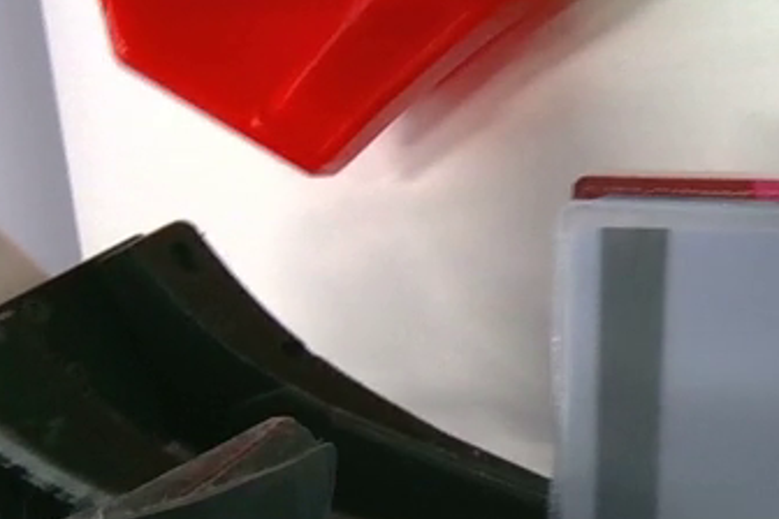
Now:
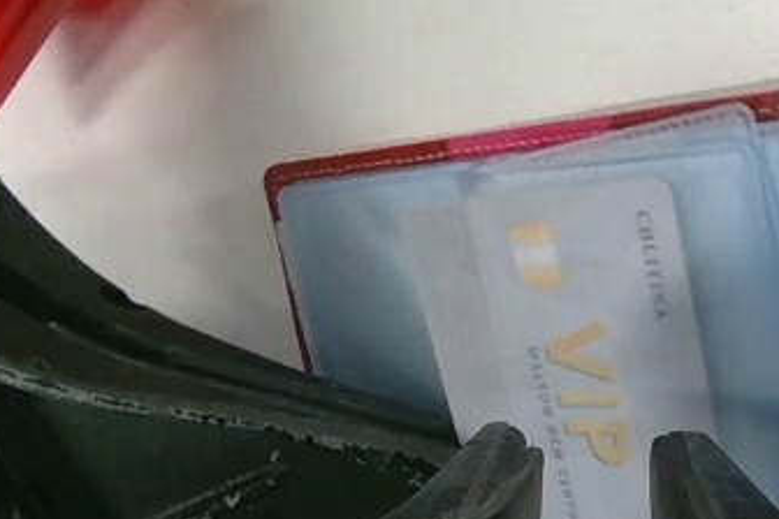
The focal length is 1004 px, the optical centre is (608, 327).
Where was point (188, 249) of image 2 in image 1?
[489, 296]
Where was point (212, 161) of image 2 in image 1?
[524, 222]
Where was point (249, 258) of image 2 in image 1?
[546, 310]
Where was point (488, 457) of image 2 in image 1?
on the gripper
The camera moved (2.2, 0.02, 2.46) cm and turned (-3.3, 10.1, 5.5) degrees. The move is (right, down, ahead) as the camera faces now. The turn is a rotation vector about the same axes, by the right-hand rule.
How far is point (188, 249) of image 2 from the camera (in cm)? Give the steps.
Match in image 1: (489, 296)
Lens distortion: small
Without the rotation = (489, 296) rotated by (3.3, -10.1, -5.5) degrees = (298, 256)
Shift in x = 298 − 188 = 110 px
Pixels from centre = 298 − 608 = -310 px
Depth = (focal length × move right − pixels from centre × move ahead) ÷ shift = (1004 × 2.2 − (-310) × 2.46) ÷ 110 = (2208.8 − (-762.6)) ÷ 110 = 2971.4 ÷ 110 = 27.0 cm
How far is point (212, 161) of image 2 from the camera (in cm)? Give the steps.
Match in image 1: (524, 222)
Lens distortion: small
Without the rotation = (524, 222) rotated by (3.3, -10.1, -5.5) degrees = (327, 176)
Shift in x = 327 − 212 = 115 px
Pixels from centre = 327 − 608 = -281 px
Depth = (focal length × move right − pixels from centre × move ahead) ÷ shift = (1004 × 2.2 − (-281) × 2.46) ÷ 115 = (2208.8 − (-691.26)) ÷ 115 = 2900.06 ÷ 115 = 25.2 cm
